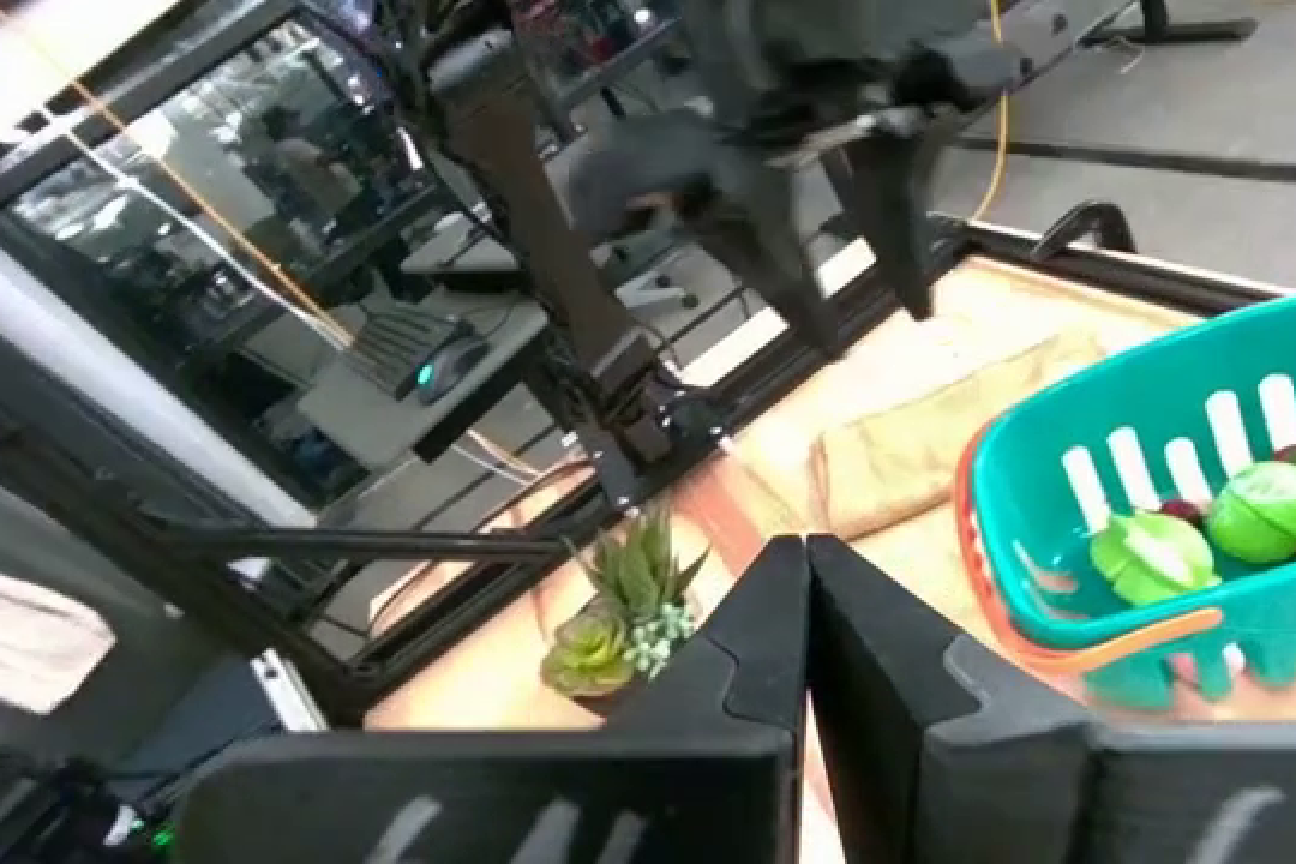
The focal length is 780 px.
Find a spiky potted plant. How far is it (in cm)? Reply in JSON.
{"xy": [618, 639], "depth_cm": 49.6}
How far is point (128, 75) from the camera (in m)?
3.05
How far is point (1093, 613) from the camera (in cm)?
42.0
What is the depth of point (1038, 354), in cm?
59.5
